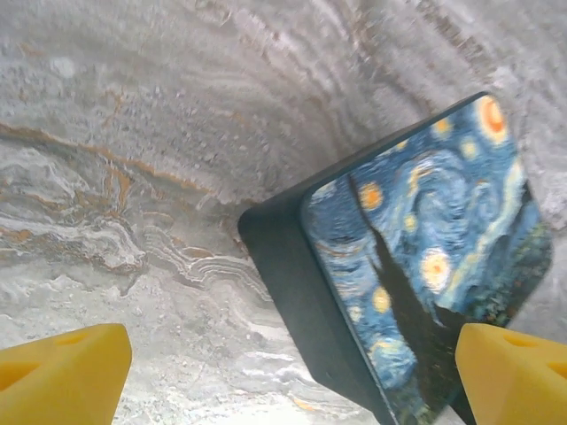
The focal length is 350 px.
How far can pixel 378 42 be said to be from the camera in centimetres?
28.3

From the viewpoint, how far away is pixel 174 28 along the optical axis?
0.650ft

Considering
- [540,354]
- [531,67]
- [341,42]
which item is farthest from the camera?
[531,67]

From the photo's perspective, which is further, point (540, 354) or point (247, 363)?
point (247, 363)

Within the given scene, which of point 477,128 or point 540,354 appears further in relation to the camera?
point 477,128

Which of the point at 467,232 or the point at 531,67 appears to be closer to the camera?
the point at 467,232

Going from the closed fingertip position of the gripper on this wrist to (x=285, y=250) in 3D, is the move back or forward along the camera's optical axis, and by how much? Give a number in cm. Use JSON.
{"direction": "forward", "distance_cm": 6.9}

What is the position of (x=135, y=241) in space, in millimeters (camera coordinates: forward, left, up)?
(177, 75, -15)

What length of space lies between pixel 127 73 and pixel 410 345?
0.650ft

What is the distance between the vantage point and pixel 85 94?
172mm

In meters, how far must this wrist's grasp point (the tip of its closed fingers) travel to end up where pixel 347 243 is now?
0.07

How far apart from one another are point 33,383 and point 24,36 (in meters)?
0.17

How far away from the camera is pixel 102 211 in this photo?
171 millimetres

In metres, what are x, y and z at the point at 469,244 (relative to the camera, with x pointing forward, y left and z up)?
(0.192, -0.105, -0.018)

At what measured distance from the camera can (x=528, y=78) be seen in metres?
0.40

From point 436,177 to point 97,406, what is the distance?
0.17m

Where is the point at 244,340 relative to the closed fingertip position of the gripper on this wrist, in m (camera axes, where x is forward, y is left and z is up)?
(0.108, 0.023, -0.040)

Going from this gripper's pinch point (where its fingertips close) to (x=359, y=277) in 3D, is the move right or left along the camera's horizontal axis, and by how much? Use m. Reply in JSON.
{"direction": "right", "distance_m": 0.032}

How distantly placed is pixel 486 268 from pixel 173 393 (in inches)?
7.33

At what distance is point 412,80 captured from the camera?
0.985 ft

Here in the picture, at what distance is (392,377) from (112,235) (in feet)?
0.49

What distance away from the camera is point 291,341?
217 mm

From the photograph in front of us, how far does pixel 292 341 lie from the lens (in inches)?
8.54

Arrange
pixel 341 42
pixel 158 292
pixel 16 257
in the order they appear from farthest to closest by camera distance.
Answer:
pixel 341 42, pixel 158 292, pixel 16 257

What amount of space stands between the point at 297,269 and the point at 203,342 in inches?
2.87

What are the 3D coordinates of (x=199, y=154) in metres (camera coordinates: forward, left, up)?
(0.198, 0.047, 0.033)

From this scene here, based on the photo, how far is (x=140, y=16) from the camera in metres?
0.19
